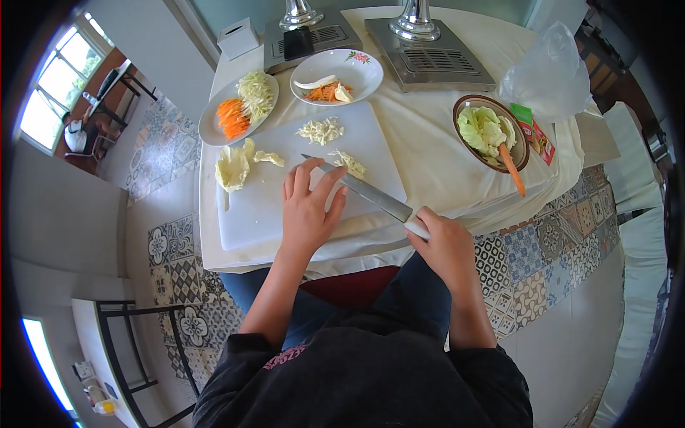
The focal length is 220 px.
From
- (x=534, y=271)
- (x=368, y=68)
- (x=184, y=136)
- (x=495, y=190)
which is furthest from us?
(x=184, y=136)

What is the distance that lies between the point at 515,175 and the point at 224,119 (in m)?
0.586

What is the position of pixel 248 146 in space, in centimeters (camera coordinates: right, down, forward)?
(-19.5, -14.6, 39.0)

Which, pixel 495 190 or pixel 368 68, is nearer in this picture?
pixel 495 190

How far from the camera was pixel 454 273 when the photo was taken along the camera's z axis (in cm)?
26.7

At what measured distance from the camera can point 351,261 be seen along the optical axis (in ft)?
3.490

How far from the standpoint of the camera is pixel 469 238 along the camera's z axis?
279 mm

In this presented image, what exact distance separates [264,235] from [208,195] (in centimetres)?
17.3

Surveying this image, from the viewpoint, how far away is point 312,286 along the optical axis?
0.634m

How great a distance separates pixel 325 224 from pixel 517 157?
39.2 centimetres

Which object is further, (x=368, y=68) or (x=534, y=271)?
(x=534, y=271)

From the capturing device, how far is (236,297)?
1.599ft

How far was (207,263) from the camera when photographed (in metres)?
0.380

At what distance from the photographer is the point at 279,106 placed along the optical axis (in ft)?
1.433

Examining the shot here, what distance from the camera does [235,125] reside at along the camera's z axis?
1.304 ft

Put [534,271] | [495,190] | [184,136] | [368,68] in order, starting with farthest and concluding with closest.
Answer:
1. [184,136]
2. [534,271]
3. [368,68]
4. [495,190]

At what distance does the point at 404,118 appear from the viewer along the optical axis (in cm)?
40.0

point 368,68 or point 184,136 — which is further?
point 184,136

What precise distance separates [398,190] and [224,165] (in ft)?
1.074

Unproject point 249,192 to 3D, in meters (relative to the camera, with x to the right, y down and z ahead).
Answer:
(-0.182, -0.052, 0.386)

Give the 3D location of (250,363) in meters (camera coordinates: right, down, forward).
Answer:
(-0.125, 0.189, 0.223)

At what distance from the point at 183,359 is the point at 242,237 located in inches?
54.29

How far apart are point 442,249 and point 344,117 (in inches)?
12.04
